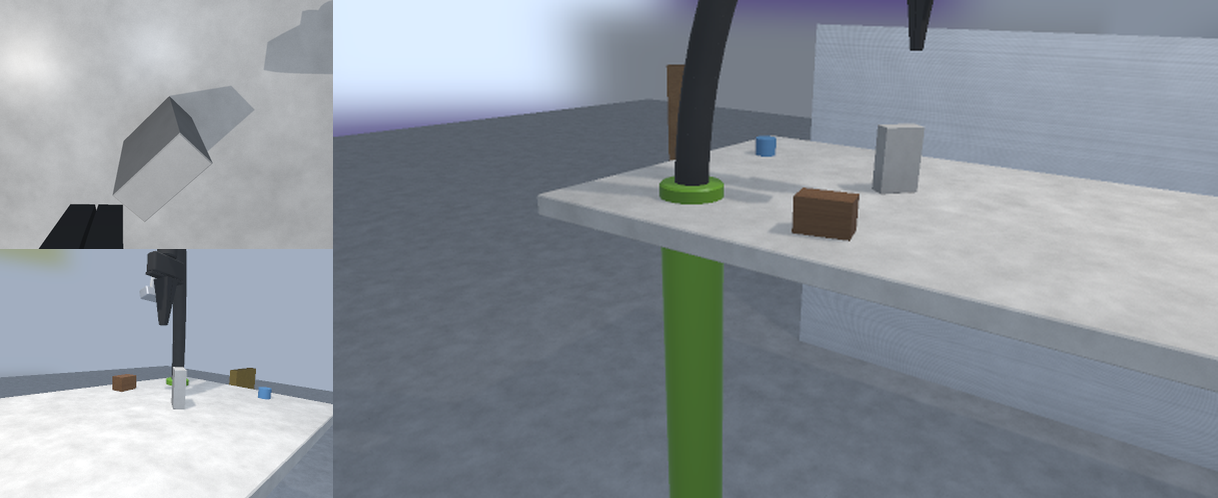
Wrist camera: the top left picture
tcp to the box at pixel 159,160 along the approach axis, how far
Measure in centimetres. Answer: 10.5 cm.
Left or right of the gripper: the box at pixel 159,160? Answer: Right.
